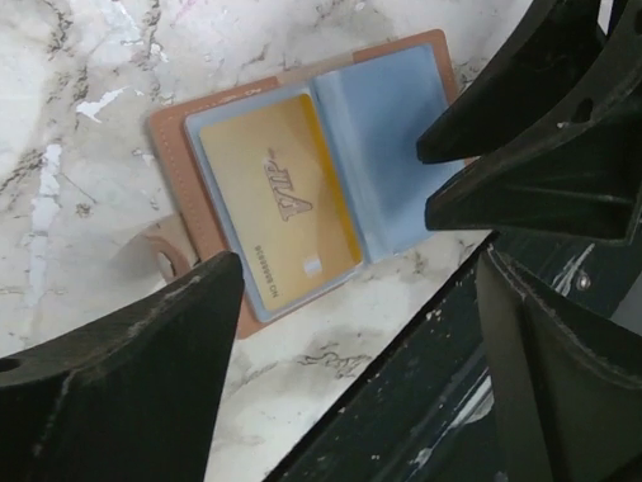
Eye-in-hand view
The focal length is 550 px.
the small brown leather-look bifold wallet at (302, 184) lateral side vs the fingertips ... left
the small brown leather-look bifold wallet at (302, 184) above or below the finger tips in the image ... above
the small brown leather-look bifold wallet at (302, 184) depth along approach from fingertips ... 8.3 cm
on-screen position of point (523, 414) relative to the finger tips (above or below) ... below
